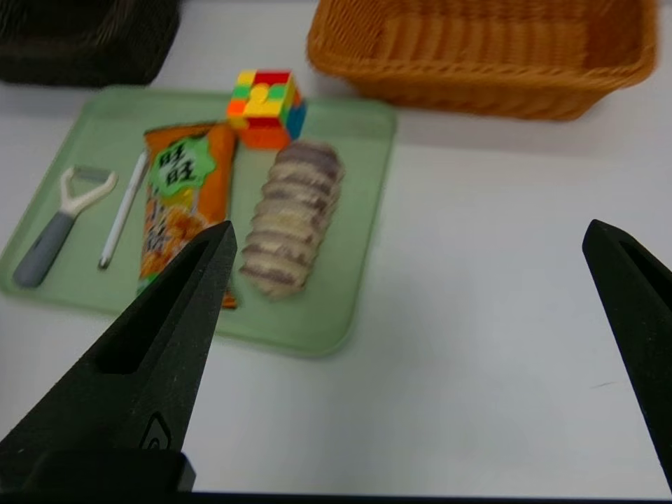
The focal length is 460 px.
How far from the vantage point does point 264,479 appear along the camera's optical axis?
0.353 metres

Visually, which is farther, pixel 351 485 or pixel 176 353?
pixel 351 485

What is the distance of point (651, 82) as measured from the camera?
16.44 inches

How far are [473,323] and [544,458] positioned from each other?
11.0 centimetres

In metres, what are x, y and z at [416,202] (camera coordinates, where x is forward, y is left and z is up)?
(0.420, -0.075, 0.046)

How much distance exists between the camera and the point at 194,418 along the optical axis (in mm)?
385

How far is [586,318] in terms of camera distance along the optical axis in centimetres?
34.4

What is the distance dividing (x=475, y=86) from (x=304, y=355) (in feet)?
0.898

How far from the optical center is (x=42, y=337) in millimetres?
451

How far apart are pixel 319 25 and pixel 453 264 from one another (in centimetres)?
25.0

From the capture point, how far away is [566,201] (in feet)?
1.269

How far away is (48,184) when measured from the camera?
1.735 ft

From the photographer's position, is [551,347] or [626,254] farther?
[551,347]

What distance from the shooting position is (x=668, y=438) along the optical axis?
7.7 cm

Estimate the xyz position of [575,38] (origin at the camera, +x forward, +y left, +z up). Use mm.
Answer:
(448, -246, 220)

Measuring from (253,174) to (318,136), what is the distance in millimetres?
78

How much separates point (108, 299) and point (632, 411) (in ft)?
1.501

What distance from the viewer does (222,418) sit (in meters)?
0.380

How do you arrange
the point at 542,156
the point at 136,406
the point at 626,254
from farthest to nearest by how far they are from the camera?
the point at 542,156 > the point at 626,254 > the point at 136,406

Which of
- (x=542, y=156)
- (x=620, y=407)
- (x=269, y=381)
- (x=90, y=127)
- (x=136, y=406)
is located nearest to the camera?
(x=136, y=406)

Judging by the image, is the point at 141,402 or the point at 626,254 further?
the point at 626,254

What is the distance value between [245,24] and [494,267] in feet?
1.418

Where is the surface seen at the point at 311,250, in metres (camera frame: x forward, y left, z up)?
(0.396, 0.020, 0.001)
